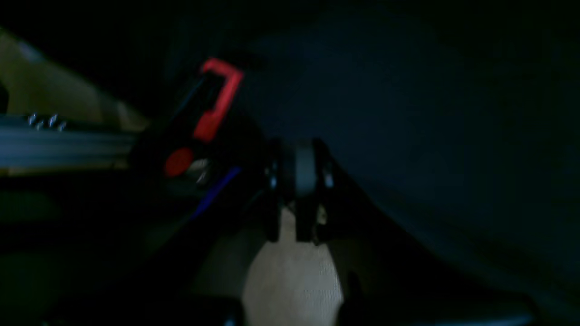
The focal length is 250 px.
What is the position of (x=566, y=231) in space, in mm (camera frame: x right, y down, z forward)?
(127, 31, 112)

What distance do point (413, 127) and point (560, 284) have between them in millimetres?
101

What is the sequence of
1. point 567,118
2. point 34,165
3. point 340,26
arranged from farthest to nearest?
point 34,165 > point 340,26 > point 567,118

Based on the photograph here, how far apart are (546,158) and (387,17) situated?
108 millimetres

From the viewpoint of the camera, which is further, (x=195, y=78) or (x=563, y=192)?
(x=195, y=78)

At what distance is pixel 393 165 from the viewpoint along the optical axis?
0.142 metres

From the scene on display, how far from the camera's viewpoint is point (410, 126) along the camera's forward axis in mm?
137

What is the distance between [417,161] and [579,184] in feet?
0.225

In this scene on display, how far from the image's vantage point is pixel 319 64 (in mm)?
158

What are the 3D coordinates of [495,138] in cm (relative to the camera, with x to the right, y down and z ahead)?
(10.0, -1.4, 12.2)

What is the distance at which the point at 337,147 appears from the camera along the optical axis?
15.5 centimetres

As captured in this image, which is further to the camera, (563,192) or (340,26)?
(340,26)

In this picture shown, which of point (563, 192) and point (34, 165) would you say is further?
point (34, 165)

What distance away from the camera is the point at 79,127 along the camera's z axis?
0.418 m

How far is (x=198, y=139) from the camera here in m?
0.181

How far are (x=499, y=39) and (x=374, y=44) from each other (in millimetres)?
60

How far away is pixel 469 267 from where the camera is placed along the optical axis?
0.130 metres

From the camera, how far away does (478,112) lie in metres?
0.124

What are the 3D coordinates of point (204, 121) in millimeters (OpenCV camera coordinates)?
(-65, -32, 178)

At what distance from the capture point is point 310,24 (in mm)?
160

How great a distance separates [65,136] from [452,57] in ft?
1.709

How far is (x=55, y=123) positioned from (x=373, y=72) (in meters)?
0.494

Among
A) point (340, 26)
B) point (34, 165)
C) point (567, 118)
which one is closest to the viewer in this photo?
point (567, 118)
